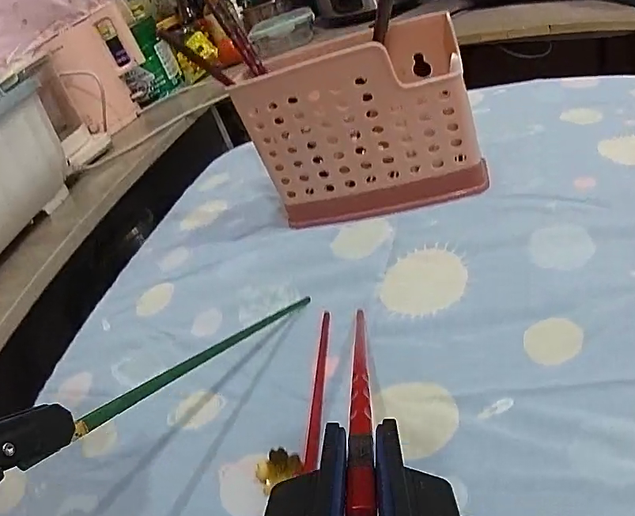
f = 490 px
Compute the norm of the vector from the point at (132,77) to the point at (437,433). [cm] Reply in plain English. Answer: In the real scene, the point at (132,77) and the point at (437,433) are separated by 99.9 cm, point to point.
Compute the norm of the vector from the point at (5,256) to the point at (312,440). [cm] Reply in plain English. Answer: In the real scene, the point at (5,256) and the point at (312,440) are separated by 53.7 cm, point to point.
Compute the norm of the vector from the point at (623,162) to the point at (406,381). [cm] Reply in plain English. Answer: In the real scene, the point at (623,162) and the point at (406,381) are separated by 27.5 cm, point to point.
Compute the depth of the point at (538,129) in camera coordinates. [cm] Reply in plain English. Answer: Measured from the camera, the point at (538,129) is 44.9 cm away.
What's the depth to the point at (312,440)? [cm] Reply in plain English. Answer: The point at (312,440) lies at roughly 25.9 cm from the camera.
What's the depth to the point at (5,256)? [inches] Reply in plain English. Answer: The point at (5,256) appears at a camera distance of 22.5 in.
